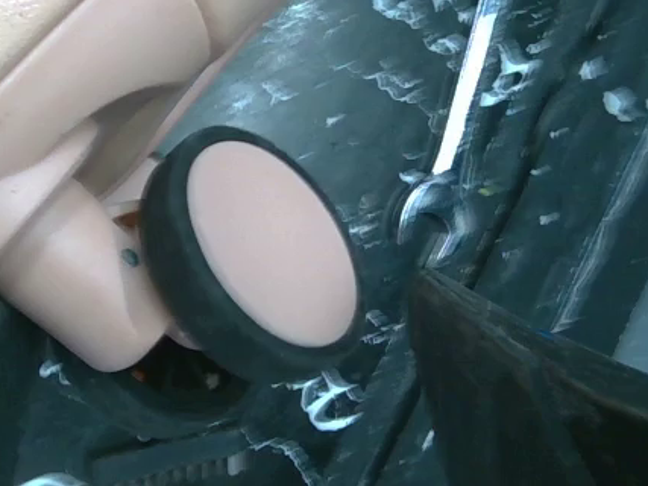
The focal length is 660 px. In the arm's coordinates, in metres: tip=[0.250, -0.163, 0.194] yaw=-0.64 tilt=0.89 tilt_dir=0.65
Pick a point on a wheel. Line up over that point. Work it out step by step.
Wheel: at (248, 251)
Where the gripper would land: (227, 279)
Offset right in the image ≈ -0.007 m (measured parallel to the ground, though from here the point appears right of the landing spot)
Offset up in the image ≈ 0.010 m
Image right, in the arm's axes = (cos(yaw), sin(yaw)) = (cos(-0.64), sin(-0.64)) = (0.802, -0.597)
Image up, in the arm's axes = (-sin(yaw), cos(yaw)) = (0.597, 0.802)
Move = offset right * image right + offset up * image up = -0.007 * (0.802, -0.597) + 0.010 * (0.597, 0.802) = (0.000, 0.012) m
Target = tip + move = (0.250, -0.163) + (0.000, 0.012) = (0.250, -0.151) m
Length of the move = sqrt(0.000^2 + 0.012^2) = 0.012 m
Lined up already (within 0.02 m)? 0.012 < 0.02, so yes
